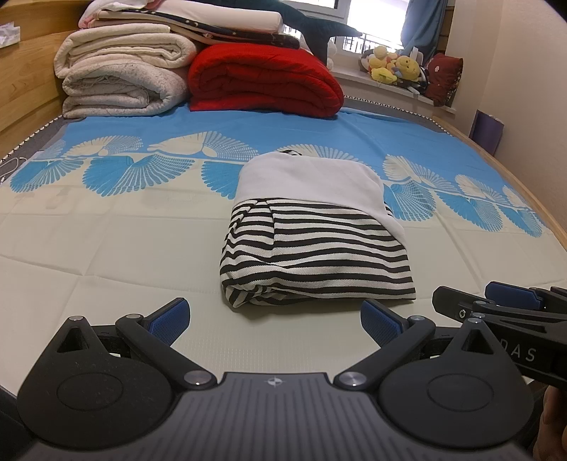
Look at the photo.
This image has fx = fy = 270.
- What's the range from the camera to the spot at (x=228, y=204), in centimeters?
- 45.0 cm.
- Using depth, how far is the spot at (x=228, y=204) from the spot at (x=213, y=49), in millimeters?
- 702 mm.
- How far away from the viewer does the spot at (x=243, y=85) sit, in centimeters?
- 80.9 cm.
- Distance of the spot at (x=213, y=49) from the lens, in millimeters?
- 746 mm.
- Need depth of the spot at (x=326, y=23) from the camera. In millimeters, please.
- 795 mm.
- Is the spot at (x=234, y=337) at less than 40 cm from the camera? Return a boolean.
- True
